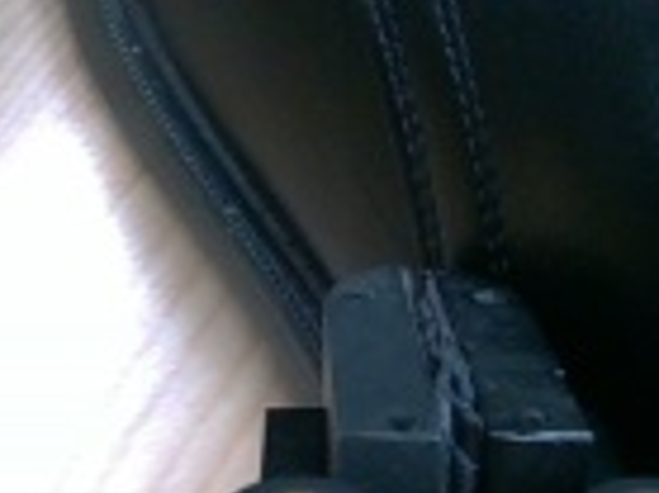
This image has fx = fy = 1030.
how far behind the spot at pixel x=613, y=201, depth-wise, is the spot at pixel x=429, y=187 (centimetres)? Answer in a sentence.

The spot at pixel x=429, y=187 sits 2.2 centimetres further back.

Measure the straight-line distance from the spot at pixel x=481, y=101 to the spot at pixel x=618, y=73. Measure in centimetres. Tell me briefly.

Straight line: 1.5 centimetres.

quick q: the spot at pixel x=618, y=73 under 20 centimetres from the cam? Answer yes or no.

yes

